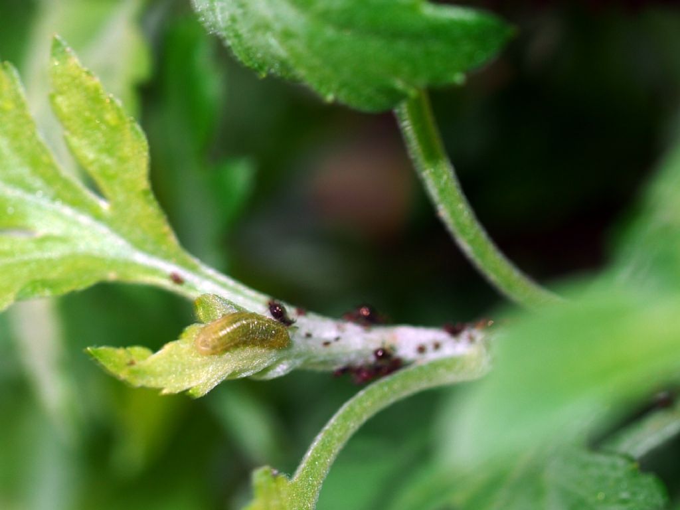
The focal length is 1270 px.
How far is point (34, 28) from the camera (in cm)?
15.8
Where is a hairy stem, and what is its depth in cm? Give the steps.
Location: (319, 329)
Edge pixels: (142, 280), (465, 353)
Size in the image = √((465 - 142)² + (353 - 280)²) = 331 px
Physical size ≈ 2.9 cm
Depth = focal length · physical size / size in the image = 1270 · 2.9 / 331 = 11.1 cm
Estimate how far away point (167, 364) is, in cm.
10.0
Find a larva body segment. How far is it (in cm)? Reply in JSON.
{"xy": [241, 333], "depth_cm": 9.7}
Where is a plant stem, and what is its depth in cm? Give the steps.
Location: (458, 205)
Edge pixels: (399, 105), (530, 307)
Size in the image = √((530 - 399)² + (307 - 105)²) = 241 px
Physical size ≈ 2.1 cm
Depth = focal length · physical size / size in the image = 1270 · 2.1 / 241 = 11.1 cm
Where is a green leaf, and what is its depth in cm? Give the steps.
Location: (188, 360)
Edge pixels: (103, 366), (288, 349)
Size in the image = √((288 - 103)² + (366 - 349)²) = 186 px
Physical size ≈ 1.5 cm
Depth = focal length · physical size / size in the image = 1270 · 1.5 / 186 = 10.2 cm
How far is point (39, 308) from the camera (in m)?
0.142
